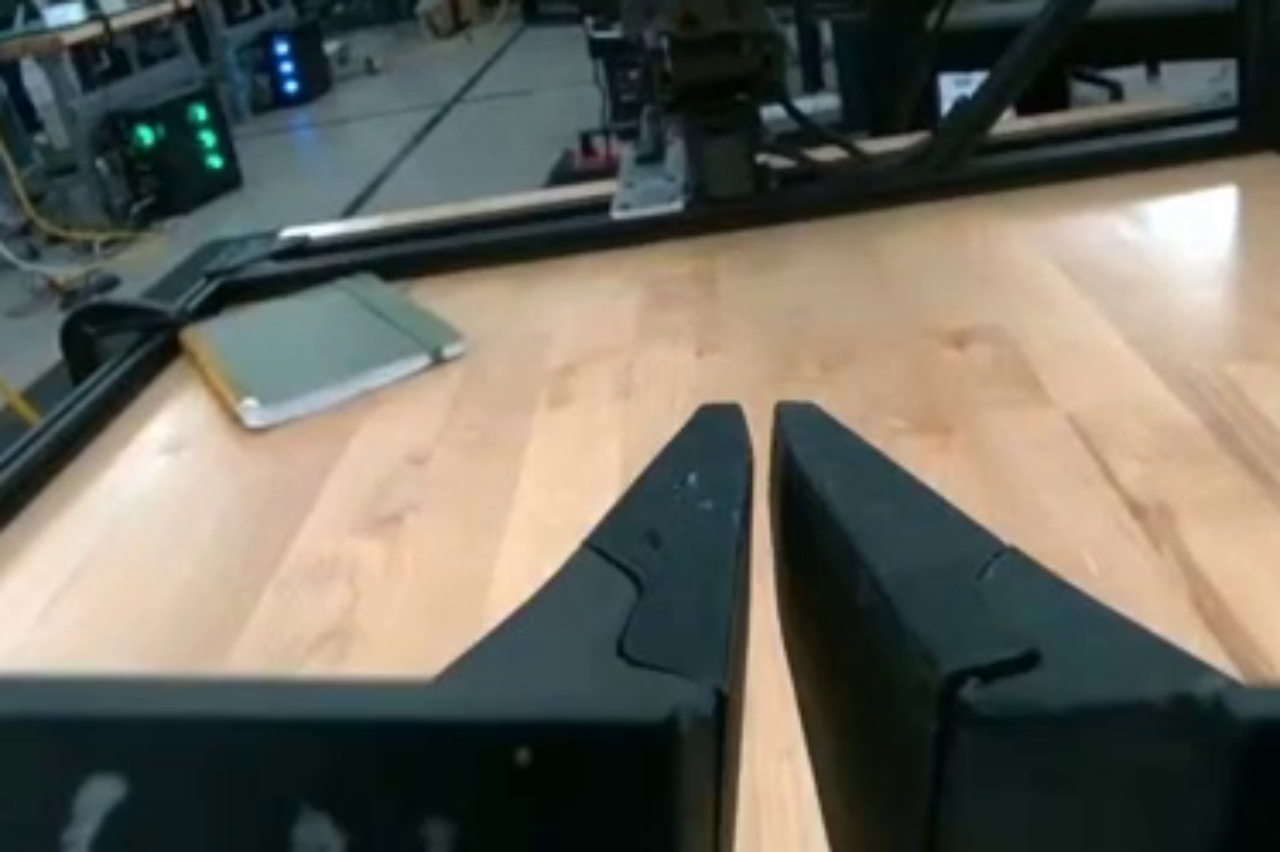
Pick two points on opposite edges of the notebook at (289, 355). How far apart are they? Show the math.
True size ≈ 13.0 cm
Edges: (209, 382), (423, 311)
Size in pixels = √((423 − 209)² + (382 − 311)²) = 225 px
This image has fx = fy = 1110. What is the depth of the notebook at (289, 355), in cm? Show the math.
Distance from the camera = focal length × true size ÷ size in pixels = 1110 × 13.0 ÷ 225 = 64.1 cm
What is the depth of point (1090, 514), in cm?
39.8
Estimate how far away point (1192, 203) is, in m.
0.665
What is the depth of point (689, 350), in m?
0.589
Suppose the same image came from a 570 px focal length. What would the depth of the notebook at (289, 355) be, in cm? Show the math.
Distance from the camera = focal length × true size ÷ size in pixels = 570 × 13.0 ÷ 225 = 32.9 cm
